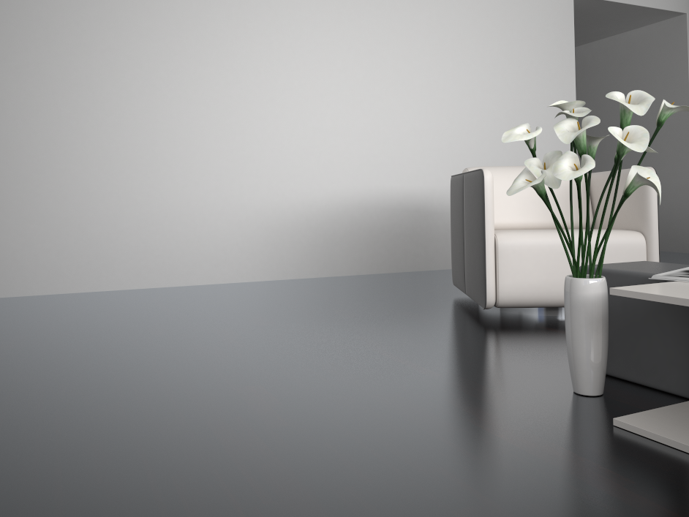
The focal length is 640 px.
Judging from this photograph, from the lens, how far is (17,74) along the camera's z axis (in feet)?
11.9

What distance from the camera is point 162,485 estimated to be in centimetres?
126

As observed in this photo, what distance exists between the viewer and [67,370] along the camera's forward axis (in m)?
2.09

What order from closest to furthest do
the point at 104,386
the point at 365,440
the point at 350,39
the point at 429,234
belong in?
the point at 365,440
the point at 104,386
the point at 350,39
the point at 429,234

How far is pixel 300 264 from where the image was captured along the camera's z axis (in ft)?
14.5

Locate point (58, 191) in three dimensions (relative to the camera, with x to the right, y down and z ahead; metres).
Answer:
(-1.68, -0.39, 3.76)

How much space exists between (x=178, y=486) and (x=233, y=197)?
3084 mm

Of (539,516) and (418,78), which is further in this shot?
(418,78)

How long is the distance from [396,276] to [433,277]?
268 mm

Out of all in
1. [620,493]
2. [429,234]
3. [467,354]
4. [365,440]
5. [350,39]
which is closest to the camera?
[620,493]

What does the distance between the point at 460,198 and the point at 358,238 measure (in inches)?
55.5

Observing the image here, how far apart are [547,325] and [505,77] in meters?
2.90

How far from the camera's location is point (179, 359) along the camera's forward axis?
2.22 m

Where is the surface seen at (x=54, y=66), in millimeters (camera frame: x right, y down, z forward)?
(-1710, -1128, 3689)

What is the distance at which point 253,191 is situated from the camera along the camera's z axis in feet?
13.9

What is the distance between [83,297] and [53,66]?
1.36m

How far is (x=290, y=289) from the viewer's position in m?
3.88

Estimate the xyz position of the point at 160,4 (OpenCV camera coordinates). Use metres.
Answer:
(-1.16, -1.59, 3.90)

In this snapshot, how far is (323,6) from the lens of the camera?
4.34 metres

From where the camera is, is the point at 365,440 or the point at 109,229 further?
the point at 109,229

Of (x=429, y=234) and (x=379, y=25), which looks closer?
(x=379, y=25)

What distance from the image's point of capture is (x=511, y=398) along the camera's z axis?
175 cm

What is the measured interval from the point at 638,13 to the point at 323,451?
19.3 feet
